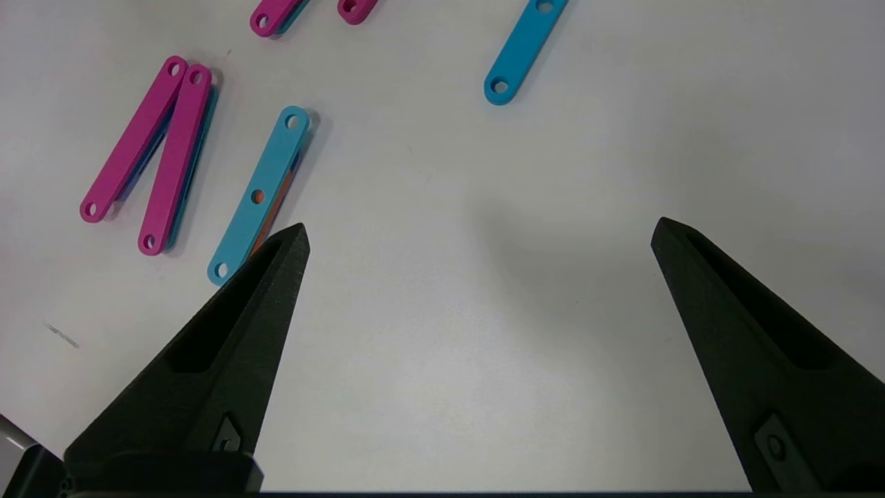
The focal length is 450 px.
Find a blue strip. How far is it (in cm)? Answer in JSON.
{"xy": [533, 28], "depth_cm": 24.5}
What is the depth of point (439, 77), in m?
0.264
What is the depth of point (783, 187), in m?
0.215
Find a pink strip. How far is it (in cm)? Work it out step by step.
Pixel: (146, 123)
Endpoints: (87, 221), (183, 59)
Apparent size = √((183 - 87)² + (221 - 59)²) = 188 px
Actual size ≈ 12.9 cm
Depth = focal length · actual size / apparent size = 450 · 12.9 / 188 = 30.9 cm
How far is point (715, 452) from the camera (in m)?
0.210
